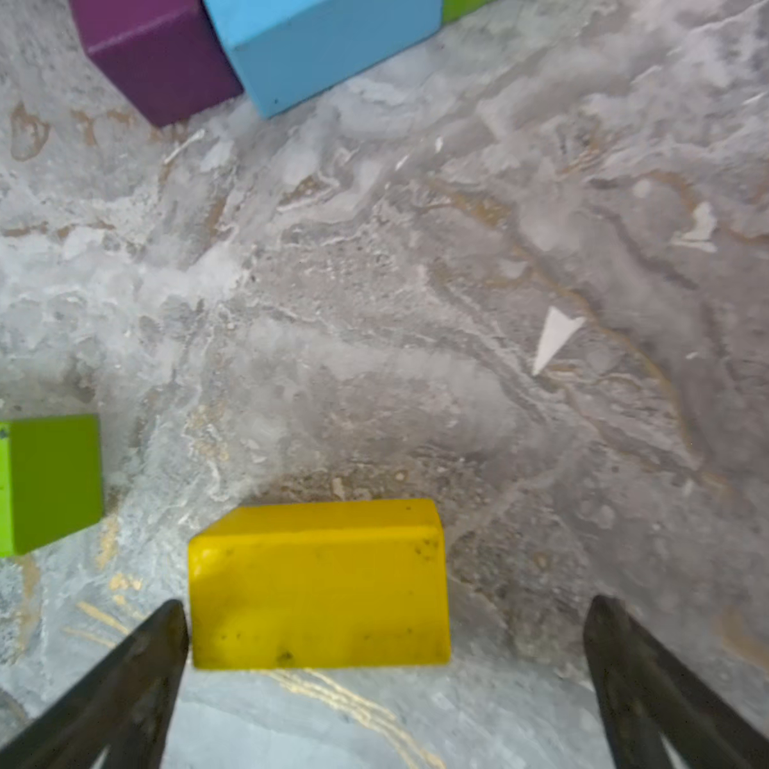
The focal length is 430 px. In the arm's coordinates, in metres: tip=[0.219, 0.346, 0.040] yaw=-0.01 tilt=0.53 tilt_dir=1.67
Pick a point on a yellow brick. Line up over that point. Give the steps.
Yellow brick: pixel (317, 583)
Spot straight below the gripper: (392, 624)
Gap right in the image ≈ -0.015 m
Gap up in the image ≈ 0.010 m
Image right, in the arm's axes = (cos(yaw), sin(yaw)) = (cos(-0.01), sin(-0.01)) = (1.000, -0.010)
Image up, in the arm's axes = (-sin(yaw), cos(yaw)) = (0.010, 1.000)
Move = gap right * image right + gap up * image up = -0.015 * (1.000, -0.010) + 0.010 * (0.010, 1.000) = (-0.015, 0.010) m
Goal = tip + move = (0.219, 0.346) + (-0.015, 0.010) = (0.204, 0.356) m
Distance to move = sqrt((-0.015)^2 + 0.010^2) = 0.018 m
Lined up already (within 0.02 m)? 0.018 < 0.02, so yes
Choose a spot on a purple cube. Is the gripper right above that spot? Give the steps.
Purple cube: pixel (159, 60)
Spot straight below the gripper: (392, 624)
Gap right in the image ≈ -0.059 m
Gap up in the image ≈ 0.126 m
Image right, in the arm's axes = (cos(yaw), sin(yaw)) = (cos(-0.01), sin(-0.01)) = (1.000, -0.010)
Image up, in the arm's axes = (-sin(yaw), cos(yaw)) = (0.010, 1.000)
Move = gap right * image right + gap up * image up = -0.059 * (1.000, -0.010) + 0.126 * (0.010, 1.000) = (-0.058, 0.127) m
Goal = tip + move = (0.219, 0.346) + (-0.058, 0.127) = (0.161, 0.473) m
Distance to move = sqrt((-0.058)^2 + 0.127^2) = 0.140 m
Lined up (within 0.02 m)? 0.140 >= 0.02, so no
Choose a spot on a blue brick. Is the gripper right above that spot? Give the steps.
Blue brick: pixel (323, 47)
Spot straight below the gripper: (392, 624)
Gap right in the image ≈ -0.019 m
Gap up in the image ≈ 0.132 m
Image right, in the arm's axes = (cos(yaw), sin(yaw)) = (cos(-0.01), sin(-0.01)) = (1.000, -0.010)
Image up, in the arm's axes = (-sin(yaw), cos(yaw)) = (0.010, 1.000)
Move = gap right * image right + gap up * image up = -0.019 * (1.000, -0.010) + 0.132 * (0.010, 1.000) = (-0.018, 0.132) m
Goal = tip + move = (0.219, 0.346) + (-0.018, 0.132) = (0.201, 0.478) m
Distance to move = sqrt((-0.018)^2 + 0.132^2) = 0.133 m
Lined up (within 0.02 m)? 0.133 >= 0.02, so no
